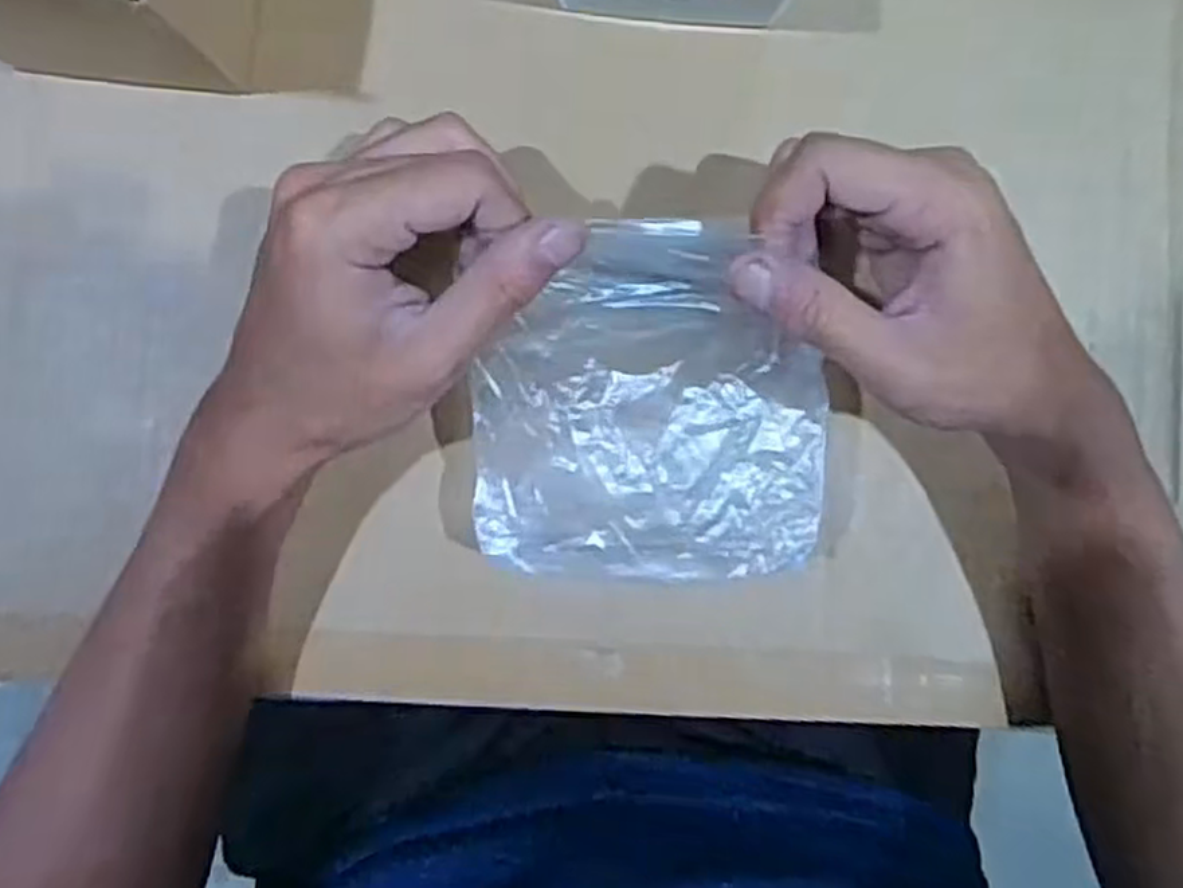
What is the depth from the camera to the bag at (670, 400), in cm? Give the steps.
Edge pixels: (648, 219), (648, 581)
Real size across the line of sight ~ 12.2 cm
Apparent size = 581 - 219 = 362 px
Focal length ~ 1000 px
Depth = focal length * real size / apparent size = 1000 * 12.2 / 362 = 33.7 cm
